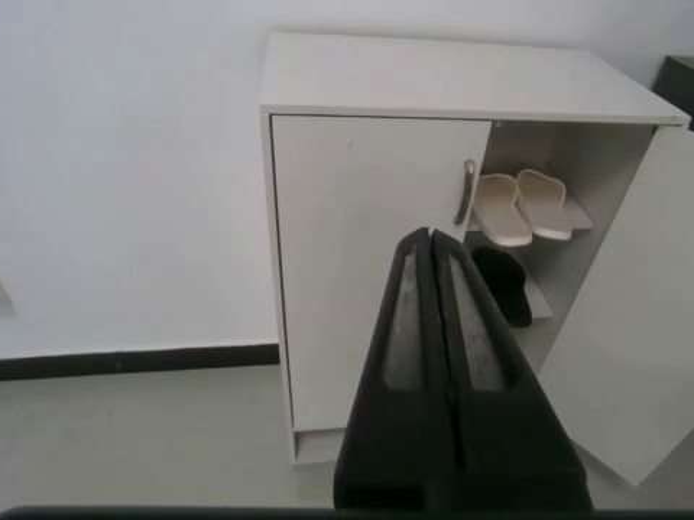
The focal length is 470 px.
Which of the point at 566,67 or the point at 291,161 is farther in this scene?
the point at 566,67

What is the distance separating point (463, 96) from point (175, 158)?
0.31 meters

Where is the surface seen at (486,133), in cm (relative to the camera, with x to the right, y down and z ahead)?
(9.6, -8.7, 31.9)

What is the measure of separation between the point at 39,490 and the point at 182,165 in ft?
1.38

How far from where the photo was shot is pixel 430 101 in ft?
1.01

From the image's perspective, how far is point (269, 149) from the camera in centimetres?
30.9

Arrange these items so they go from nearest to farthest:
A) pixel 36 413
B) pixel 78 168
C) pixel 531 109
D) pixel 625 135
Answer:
1. pixel 531 109
2. pixel 625 135
3. pixel 78 168
4. pixel 36 413

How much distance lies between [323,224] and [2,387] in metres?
0.59

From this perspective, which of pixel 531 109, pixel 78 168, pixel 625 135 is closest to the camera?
pixel 531 109

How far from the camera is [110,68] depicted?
44.2 centimetres

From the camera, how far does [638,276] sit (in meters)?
0.39

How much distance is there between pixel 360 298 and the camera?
407mm

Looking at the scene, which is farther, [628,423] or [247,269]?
[247,269]

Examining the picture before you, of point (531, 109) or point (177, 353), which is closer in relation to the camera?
point (531, 109)

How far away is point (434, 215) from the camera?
1.174 ft

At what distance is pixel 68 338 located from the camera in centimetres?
64.9

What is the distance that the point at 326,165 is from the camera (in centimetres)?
31.9

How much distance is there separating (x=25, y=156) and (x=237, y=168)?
0.20m

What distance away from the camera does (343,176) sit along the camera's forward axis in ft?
1.07

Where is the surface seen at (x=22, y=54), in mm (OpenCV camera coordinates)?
(-275, -176, 430)

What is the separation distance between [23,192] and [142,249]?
4.82 inches

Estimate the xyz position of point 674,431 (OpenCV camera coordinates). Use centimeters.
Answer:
(31.6, 16.6, 42.3)

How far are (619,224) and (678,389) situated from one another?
0.545ft
